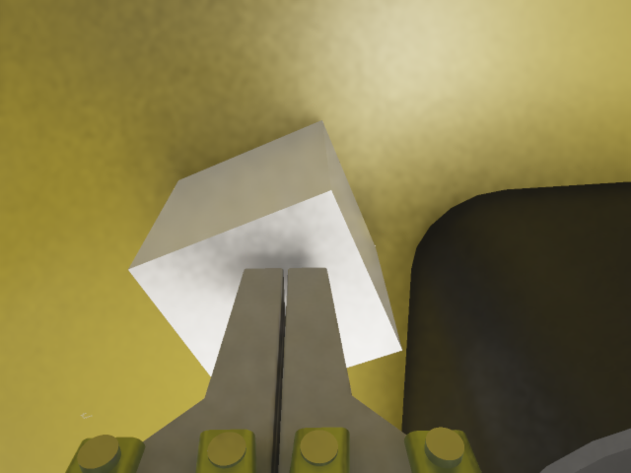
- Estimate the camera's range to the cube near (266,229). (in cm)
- Its depth is about 10.0 cm.
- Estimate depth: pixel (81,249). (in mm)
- Close to 160 mm.
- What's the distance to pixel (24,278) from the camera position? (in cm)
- Roughly 16.5 cm.
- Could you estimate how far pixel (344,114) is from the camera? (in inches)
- That's 5.4 in.
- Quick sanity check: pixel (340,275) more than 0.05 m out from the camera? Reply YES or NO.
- YES
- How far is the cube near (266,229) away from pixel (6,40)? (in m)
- Best guess: 0.093 m.
